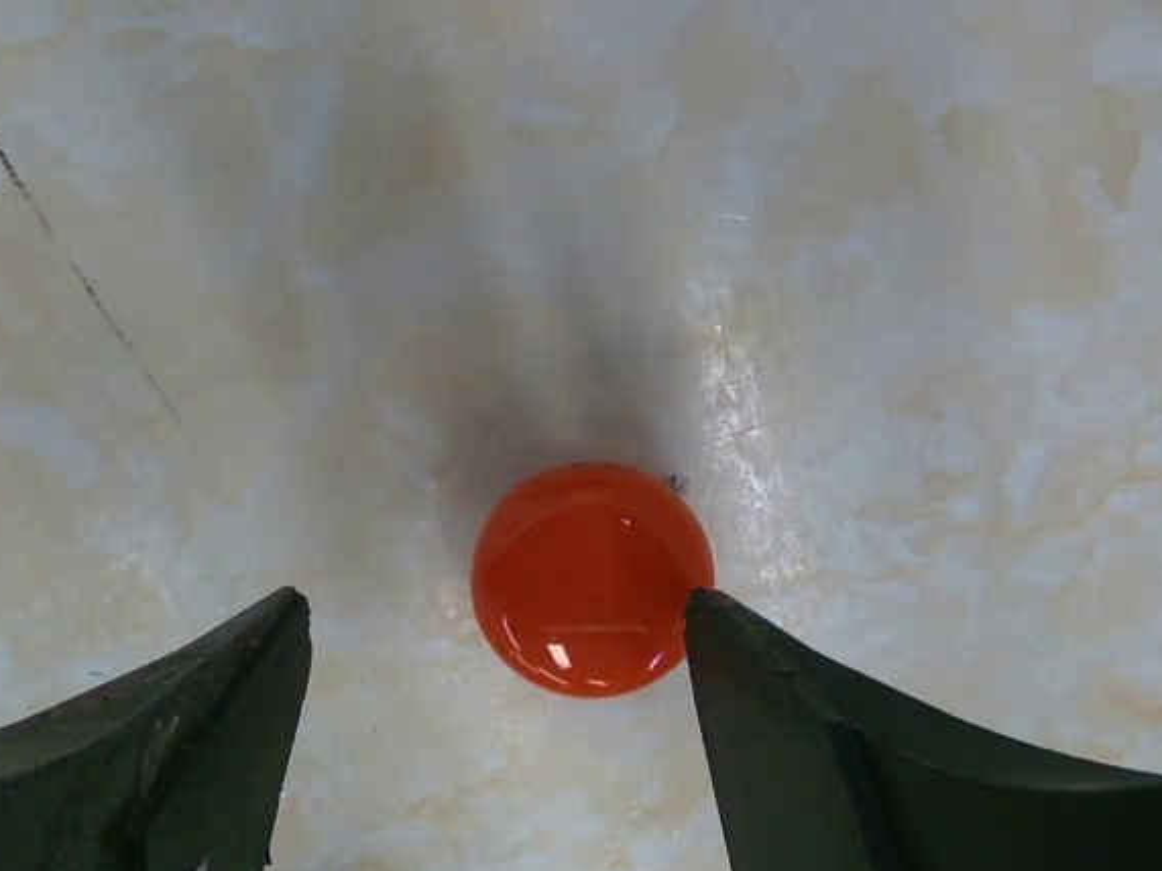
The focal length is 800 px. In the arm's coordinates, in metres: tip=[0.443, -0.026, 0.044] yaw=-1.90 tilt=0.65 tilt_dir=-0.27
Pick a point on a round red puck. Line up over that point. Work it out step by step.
Round red puck: at (591, 576)
Going straight down, the gripper lands at: (505, 590)
Error right in the image ≈ 0.017 m
Error up in the image ≈ 0.004 m
Image right, in the arm's axes = (cos(yaw), sin(yaw)) = (cos(-1.90), sin(-1.90)) = (-0.323, -0.946)
Image up, in the arm's axes = (-sin(yaw), cos(yaw)) = (0.946, -0.323)
Move = error right · image right + error up · image up = 0.017 · (-0.323, -0.946) + 0.004 · (0.946, -0.323) = (-0.002, -0.017) m
New position = tip + move = (0.443, -0.026) + (-0.002, -0.017) = (0.441, -0.043) m
Length of the move = √((-0.002)² + (-0.017)²) = 0.017 m
Lined up before the move (within 0.02 m)? 0.017 < 0.02, so yes
